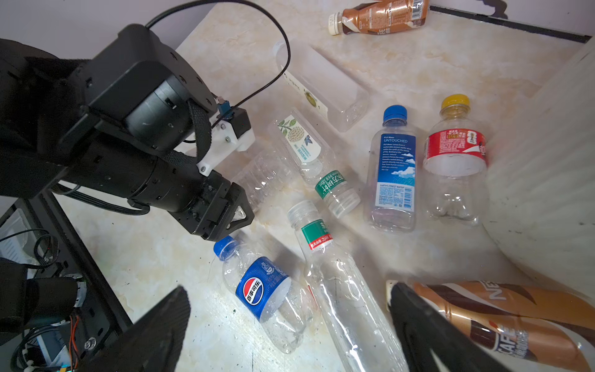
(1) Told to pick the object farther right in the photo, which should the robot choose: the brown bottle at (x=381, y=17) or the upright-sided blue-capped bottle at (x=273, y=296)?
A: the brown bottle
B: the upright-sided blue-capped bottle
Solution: A: the brown bottle
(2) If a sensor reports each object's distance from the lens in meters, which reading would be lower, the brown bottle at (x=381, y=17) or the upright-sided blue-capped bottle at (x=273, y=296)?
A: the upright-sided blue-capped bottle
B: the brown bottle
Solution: A: the upright-sided blue-capped bottle
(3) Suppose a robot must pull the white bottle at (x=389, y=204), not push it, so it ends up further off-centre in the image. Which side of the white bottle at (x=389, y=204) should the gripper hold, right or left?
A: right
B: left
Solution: A: right
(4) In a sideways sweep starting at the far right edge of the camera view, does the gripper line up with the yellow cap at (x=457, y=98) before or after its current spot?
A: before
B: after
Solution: A: before
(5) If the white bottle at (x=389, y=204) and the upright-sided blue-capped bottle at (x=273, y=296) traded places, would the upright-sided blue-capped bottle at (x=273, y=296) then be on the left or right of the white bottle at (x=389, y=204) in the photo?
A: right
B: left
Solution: A: right
